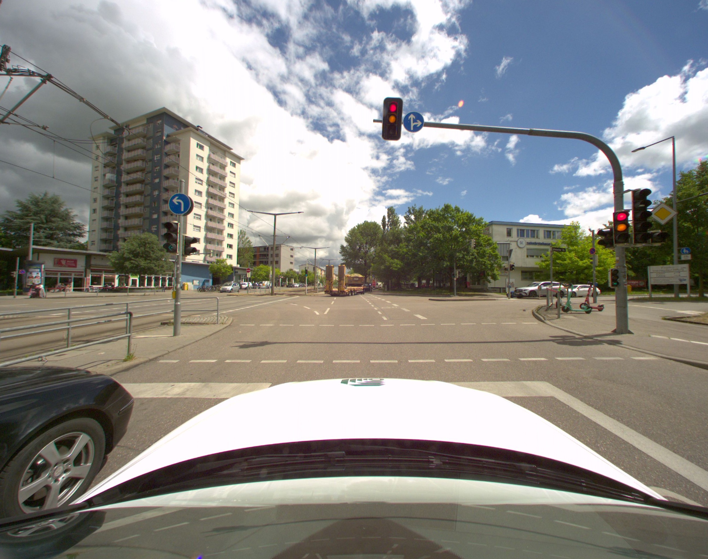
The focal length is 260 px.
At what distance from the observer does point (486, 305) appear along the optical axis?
15467 millimetres

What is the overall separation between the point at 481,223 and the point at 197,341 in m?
35.8

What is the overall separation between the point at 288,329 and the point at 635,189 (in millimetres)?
10108

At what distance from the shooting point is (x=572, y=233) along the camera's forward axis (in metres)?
37.6

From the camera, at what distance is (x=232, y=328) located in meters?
8.51

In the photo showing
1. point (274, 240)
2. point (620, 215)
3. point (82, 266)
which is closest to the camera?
point (620, 215)

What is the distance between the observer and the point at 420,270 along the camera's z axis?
3593 cm

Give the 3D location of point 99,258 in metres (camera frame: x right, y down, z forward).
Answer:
(-42.31, -3.09, 43.16)

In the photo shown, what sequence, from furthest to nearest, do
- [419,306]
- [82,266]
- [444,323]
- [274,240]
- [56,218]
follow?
[56,218], [82,266], [274,240], [419,306], [444,323]

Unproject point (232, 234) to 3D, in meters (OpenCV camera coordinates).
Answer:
(-33.87, -11.57, 70.88)

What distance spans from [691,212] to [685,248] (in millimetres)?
2545

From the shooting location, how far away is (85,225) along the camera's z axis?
60.5 metres

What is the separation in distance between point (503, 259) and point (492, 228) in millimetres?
5051

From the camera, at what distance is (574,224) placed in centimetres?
4120

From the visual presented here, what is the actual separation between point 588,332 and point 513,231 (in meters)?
38.2

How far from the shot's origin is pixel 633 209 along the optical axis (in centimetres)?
665

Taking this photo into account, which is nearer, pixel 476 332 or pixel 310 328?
pixel 476 332

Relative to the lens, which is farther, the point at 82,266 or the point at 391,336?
the point at 82,266

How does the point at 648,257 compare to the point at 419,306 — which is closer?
the point at 419,306

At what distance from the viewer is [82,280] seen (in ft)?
136

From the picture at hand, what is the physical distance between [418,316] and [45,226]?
251 feet

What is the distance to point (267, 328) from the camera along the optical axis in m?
8.64

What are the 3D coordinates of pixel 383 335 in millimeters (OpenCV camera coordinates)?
(697, 1579, 7367)
